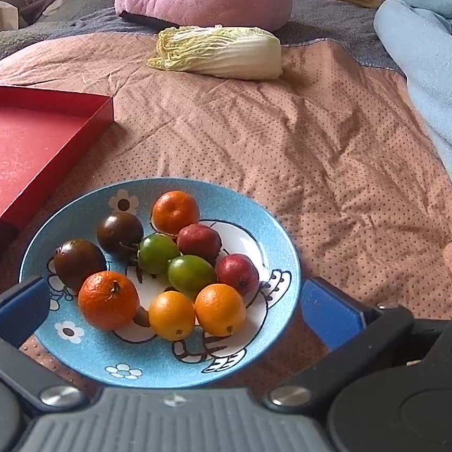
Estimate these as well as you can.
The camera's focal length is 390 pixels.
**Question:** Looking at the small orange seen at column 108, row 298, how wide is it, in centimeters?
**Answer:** roughly 3.9 cm

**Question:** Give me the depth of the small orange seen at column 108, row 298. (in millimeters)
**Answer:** Its depth is about 238 mm.

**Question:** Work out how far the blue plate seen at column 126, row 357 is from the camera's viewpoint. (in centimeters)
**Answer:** Looks like 23.7 cm.

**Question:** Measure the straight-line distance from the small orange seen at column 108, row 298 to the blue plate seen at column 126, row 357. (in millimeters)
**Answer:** 42 mm

